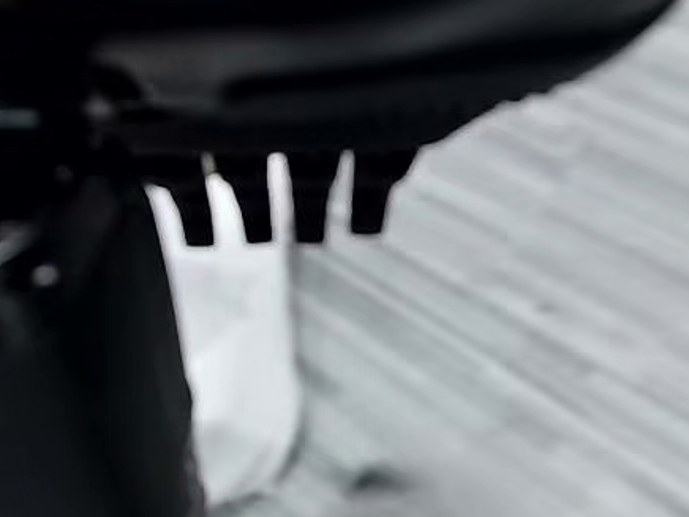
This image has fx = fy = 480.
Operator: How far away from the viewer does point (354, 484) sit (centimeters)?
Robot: It's about 54.0 centimeters away.
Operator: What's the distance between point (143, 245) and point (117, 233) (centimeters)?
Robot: About 0.7 centimeters.
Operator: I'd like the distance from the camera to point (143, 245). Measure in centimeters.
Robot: Approximately 7.6 centimeters.
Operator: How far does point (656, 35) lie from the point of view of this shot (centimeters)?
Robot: Depth: 74.2 centimeters.
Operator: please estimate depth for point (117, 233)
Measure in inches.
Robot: It's roughly 2.8 inches from the lens.
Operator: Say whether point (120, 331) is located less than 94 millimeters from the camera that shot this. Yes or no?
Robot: yes
